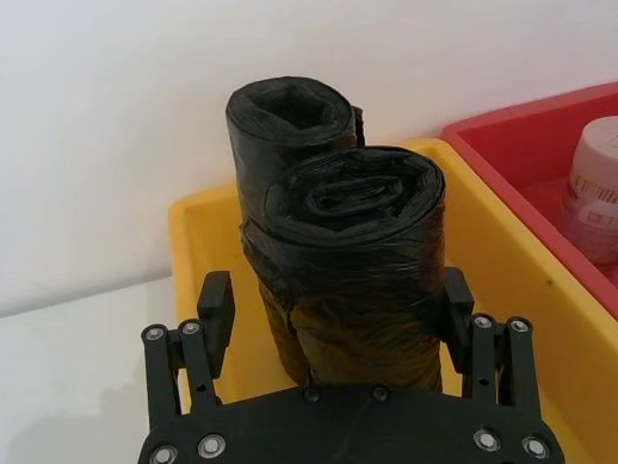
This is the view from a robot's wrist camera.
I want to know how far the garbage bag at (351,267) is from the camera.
It's roughly 13.1 centimeters from the lens.
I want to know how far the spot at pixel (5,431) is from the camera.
It's roughly 26.6 centimeters from the lens.
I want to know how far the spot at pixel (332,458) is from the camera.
It's roughly 9.5 centimeters from the lens.
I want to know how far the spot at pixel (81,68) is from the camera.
It's roughly 23.6 centimeters from the lens.
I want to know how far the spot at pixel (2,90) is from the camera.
It's roughly 23.5 centimeters from the lens.
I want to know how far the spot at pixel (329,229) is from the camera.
It's roughly 13.3 centimeters from the lens.
